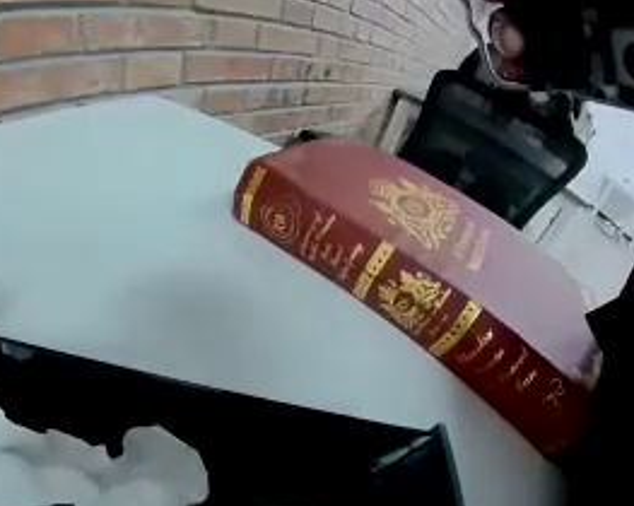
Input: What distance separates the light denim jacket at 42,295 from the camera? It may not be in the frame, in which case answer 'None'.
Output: None
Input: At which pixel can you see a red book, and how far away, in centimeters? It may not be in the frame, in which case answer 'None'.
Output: 415,280, 23.7 cm
